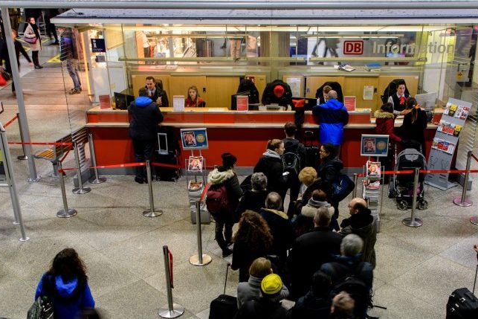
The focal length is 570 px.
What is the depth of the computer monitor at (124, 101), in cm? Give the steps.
Edges: (113, 98), (134, 98)
Real size ~ 35.1 cm
Size in the image = 134 - 113 = 21 px
Distance = focal length * real size / size in the image = 570 * 35.1 / 21 = 952.7 cm
